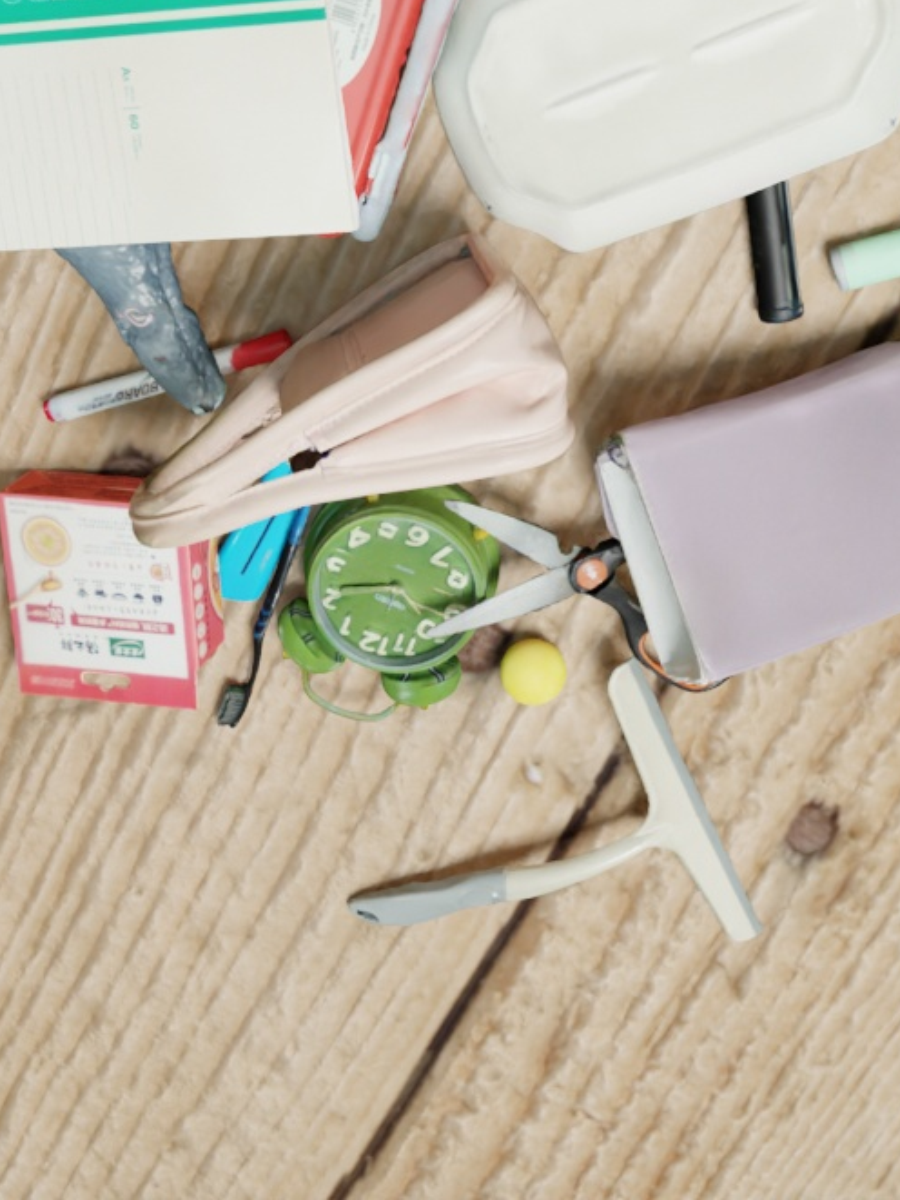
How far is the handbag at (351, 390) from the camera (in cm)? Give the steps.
Edge pixels: (132, 499), (569, 401)
Real size across the line of sight ≈ 22.9 cm
Apparent size = √((569 - 132)² + (499 - 401)²) = 448 px
Focal length ≈ 1660 px
Distance from the camera = focal length × real size / apparent size = 1660 × 22.9 / 448 = 84.9 cm
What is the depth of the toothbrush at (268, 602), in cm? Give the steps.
Edge pixels: (297, 511), (224, 727)
Real size across the line of sight ≈ 13.5 cm
Apparent size = √((297 - 224)² + (727 - 511)²) = 228 px
Distance from the camera = focal length × real size / apparent size = 1660 × 13.5 / 228 = 98.3 cm
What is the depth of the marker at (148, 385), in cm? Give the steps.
Edge pixels: (44, 413), (293, 342)
Real size across the line of sight ≈ 14.6 cm
Apparent size = √((293 - 44)² + (413 - 342)²) = 259 px
Distance from the camera = focal length × real size / apparent size = 1660 × 14.6 / 259 = 93.6 cm
